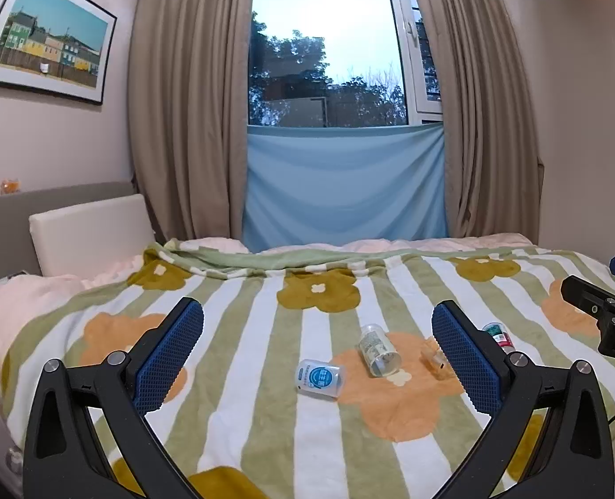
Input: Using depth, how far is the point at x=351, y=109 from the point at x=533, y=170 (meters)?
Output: 1.034 meters
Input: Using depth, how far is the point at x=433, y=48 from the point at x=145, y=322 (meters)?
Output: 1.595 meters
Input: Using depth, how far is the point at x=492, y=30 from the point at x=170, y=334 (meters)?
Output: 1.725 meters
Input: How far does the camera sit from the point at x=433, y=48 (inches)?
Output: 38.4 inches
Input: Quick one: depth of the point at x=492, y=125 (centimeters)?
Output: 100.6 centimeters
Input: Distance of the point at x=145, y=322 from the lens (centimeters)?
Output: 54.8 centimeters
